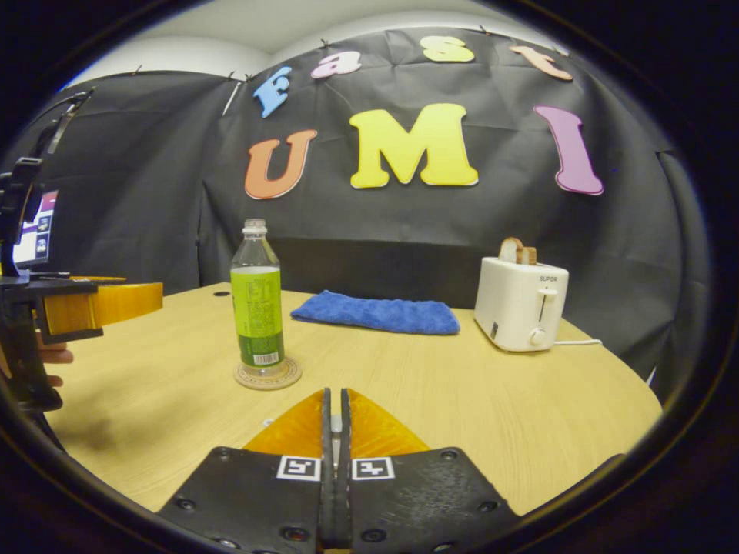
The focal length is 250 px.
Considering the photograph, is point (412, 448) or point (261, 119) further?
point (261, 119)

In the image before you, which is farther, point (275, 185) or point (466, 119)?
point (275, 185)

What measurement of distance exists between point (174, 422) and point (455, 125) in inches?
33.29

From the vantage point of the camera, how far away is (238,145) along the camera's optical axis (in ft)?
2.56

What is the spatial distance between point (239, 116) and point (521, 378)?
1.38 meters

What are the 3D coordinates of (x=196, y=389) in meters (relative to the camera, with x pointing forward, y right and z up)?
(0.205, -0.198, -0.151)

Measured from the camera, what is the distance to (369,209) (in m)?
0.63

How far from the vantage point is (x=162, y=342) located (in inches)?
11.57

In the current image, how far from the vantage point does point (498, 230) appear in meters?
0.52

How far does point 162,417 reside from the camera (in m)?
0.14

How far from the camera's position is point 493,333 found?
1.297ft

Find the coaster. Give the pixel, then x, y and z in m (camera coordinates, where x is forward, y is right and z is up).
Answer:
[267, 375], at (0.259, -0.122, -0.137)

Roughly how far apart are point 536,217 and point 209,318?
79.1 cm

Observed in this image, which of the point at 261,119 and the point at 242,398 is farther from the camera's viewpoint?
the point at 261,119

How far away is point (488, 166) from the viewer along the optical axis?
0.50 metres

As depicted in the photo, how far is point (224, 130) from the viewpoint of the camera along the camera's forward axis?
0.80 metres

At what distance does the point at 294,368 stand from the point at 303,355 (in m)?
0.04

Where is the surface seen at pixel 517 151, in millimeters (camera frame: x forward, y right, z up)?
(454, 384, 352)

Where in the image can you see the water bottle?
[257, 304]
